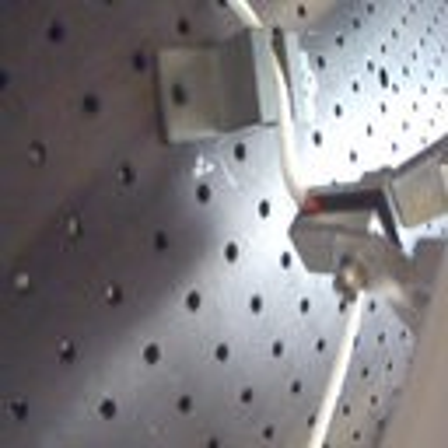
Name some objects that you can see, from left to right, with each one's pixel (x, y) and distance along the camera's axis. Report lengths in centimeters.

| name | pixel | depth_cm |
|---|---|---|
| metal bolt | [22, 281] | 13.3 |
| metal bolt | [36, 155] | 13.7 |
| metal bracket | [229, 85] | 15.1 |

